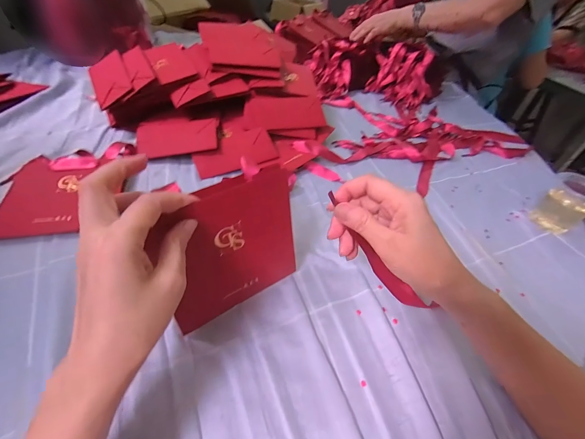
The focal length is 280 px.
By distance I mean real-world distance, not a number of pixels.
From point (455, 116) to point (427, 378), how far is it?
751mm

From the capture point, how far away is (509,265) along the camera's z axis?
0.379 meters

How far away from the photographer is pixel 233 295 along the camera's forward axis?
0.294m

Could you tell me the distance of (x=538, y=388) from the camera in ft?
0.679

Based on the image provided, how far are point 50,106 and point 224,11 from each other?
1579 millimetres

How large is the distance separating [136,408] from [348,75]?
0.802 metres

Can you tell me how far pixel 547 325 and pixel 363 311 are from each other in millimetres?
221

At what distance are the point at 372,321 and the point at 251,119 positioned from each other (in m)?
0.405

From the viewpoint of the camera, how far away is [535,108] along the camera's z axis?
210.1cm

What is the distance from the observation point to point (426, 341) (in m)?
0.294

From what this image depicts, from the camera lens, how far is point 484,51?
834mm

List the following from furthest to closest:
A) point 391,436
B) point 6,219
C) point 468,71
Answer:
point 468,71 > point 6,219 > point 391,436

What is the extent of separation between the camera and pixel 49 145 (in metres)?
0.475

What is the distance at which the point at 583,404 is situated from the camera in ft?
0.673

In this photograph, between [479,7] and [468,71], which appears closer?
[479,7]

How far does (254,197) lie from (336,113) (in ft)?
1.668

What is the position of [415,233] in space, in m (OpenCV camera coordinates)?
(0.094, 0.010, 0.213)

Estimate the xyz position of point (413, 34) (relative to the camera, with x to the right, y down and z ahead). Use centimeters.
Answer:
(41.7, -63.5, 95.1)

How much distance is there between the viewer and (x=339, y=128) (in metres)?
0.633

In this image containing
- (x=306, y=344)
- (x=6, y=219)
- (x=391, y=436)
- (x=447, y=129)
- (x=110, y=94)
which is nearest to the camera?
(x=391, y=436)

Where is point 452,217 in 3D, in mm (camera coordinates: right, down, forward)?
(256, -2, 442)

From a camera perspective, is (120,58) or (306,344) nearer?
(306,344)

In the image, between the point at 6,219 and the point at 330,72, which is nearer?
the point at 6,219
